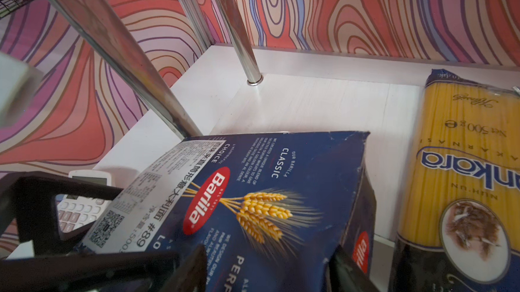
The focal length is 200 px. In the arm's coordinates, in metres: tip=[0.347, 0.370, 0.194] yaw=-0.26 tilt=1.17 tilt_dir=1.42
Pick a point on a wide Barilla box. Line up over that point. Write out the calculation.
Wide Barilla box: at (270, 198)
Where the gripper would land: (271, 258)
Offset right in the image ≈ -0.002 m
Offset up in the image ≈ 0.035 m
Image right, in the arm's axes = (cos(yaw), sin(yaw)) = (cos(-0.26), sin(-0.26)) = (0.966, -0.257)
Image up, in the arm's axes = (-sin(yaw), cos(yaw)) = (0.257, 0.966)
Move = offset right × image right + offset up × image up = -0.002 × (0.966, -0.257) + 0.035 × (0.257, 0.966) = (0.007, 0.034) m
New position = tip + move = (0.347, 0.370) + (0.007, 0.034) = (0.354, 0.404) m
Distance to move = √(0.007² + 0.034²) = 0.035 m
Lined up already (within 0.02 m)? 0.035 ≥ 0.02, so no
